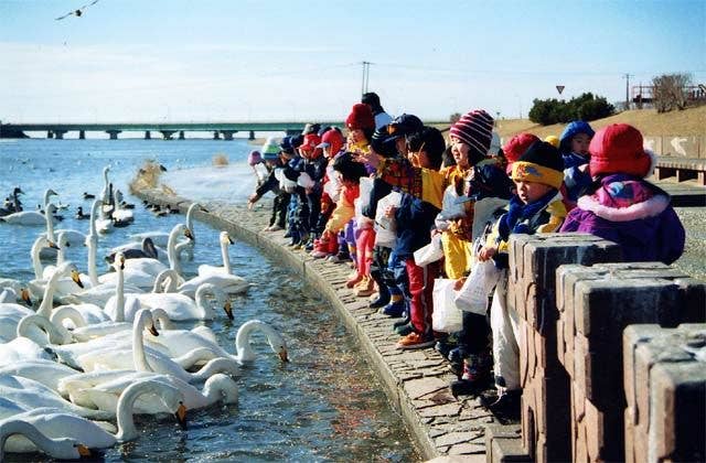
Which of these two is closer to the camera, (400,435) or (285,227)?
(400,435)

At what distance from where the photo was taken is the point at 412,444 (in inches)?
246

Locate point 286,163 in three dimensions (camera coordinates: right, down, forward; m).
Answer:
(-1.01, -1.02, 15.42)

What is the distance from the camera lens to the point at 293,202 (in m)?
14.6

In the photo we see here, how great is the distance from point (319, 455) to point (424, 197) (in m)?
1.93

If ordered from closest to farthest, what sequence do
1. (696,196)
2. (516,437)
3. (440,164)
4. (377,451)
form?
(516,437), (377,451), (440,164), (696,196)

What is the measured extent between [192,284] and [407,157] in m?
4.94

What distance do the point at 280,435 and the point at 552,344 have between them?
3.13 metres

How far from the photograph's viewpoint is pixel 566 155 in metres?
7.48

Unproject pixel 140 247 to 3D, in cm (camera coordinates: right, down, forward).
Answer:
(-316, 24, 1521)

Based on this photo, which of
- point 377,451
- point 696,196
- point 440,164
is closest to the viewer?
point 377,451

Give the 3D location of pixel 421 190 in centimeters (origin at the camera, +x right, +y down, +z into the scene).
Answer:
(47, -28, 704)

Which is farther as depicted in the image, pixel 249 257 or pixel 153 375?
pixel 249 257

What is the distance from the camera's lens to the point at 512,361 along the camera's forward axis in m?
5.36

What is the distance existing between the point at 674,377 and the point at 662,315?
0.91m

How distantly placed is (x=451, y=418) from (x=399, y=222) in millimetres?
2141

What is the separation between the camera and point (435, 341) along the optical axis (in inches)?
294

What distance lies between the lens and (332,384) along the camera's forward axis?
7.91m

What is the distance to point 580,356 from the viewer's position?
3.24 meters

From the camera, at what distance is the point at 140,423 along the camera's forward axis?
277 inches

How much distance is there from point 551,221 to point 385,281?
11.6ft

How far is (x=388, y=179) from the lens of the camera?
22.7 feet
